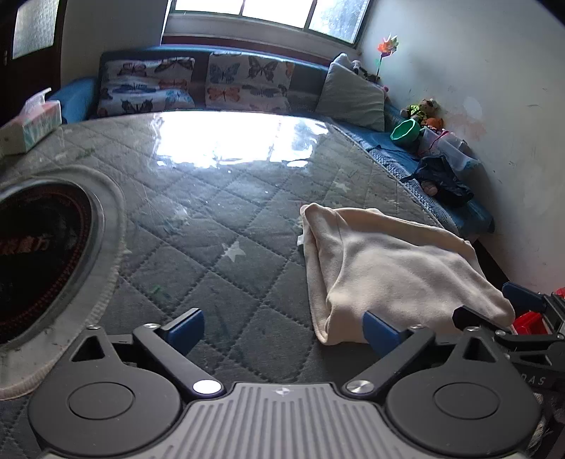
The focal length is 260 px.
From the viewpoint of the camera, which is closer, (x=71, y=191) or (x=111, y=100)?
(x=71, y=191)

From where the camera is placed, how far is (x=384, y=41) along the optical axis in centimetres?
171.9

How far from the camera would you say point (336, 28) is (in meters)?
2.134

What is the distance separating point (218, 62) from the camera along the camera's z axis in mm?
1377

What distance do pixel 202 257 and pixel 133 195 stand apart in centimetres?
12.5

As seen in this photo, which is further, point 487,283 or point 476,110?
point 476,110

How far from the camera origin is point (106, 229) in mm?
216

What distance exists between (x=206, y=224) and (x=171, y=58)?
1.686m

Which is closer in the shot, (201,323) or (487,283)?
(201,323)

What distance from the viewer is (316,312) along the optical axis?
205 millimetres

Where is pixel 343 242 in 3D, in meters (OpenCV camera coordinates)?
(0.057, -0.005, 0.249)

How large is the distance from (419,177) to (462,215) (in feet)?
1.101

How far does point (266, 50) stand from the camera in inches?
69.19

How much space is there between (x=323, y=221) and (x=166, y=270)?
0.498 feet

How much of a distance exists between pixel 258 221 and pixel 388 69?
8.978ft

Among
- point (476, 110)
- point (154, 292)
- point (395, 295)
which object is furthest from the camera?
point (476, 110)

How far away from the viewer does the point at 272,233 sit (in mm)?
270

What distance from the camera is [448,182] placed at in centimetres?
127.1

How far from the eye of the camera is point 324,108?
184.9 cm

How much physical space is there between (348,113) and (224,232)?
2.007m

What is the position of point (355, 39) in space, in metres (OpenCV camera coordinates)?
(0.830, -2.442, 2.264)

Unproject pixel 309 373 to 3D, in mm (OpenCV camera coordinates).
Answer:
(18, 92, 175)

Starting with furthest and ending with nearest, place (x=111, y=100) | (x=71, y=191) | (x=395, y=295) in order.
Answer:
(x=111, y=100) → (x=71, y=191) → (x=395, y=295)
